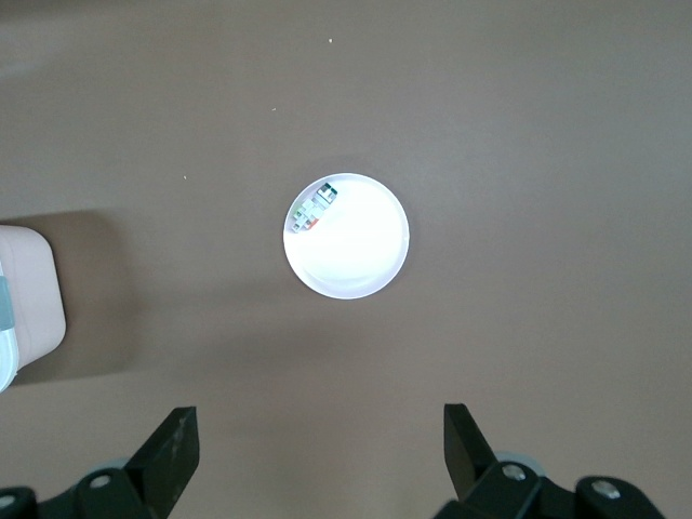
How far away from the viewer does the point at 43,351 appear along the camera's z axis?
593mm

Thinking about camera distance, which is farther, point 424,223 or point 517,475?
point 424,223

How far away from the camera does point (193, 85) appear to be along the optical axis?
2.008 ft

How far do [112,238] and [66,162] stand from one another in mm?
131

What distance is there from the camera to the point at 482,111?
61.2 cm

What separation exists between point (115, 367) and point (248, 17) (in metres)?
0.567

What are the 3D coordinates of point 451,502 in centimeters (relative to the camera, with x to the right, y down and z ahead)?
(2.2, 5.1, 8.7)

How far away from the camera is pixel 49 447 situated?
667 millimetres

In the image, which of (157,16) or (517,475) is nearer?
(517,475)

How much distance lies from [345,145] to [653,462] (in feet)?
2.278

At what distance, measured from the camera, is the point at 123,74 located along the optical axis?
61.1 cm

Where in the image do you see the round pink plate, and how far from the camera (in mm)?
(357, 254), 629 mm

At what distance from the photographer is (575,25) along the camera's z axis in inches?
23.57

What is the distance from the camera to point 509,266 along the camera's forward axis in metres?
0.632

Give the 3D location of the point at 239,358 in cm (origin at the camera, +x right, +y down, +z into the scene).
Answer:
(-17.0, 15.1, 65.0)

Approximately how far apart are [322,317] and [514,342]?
29.7 centimetres

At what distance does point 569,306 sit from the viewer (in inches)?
25.09

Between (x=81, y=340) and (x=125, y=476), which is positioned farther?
(x=81, y=340)
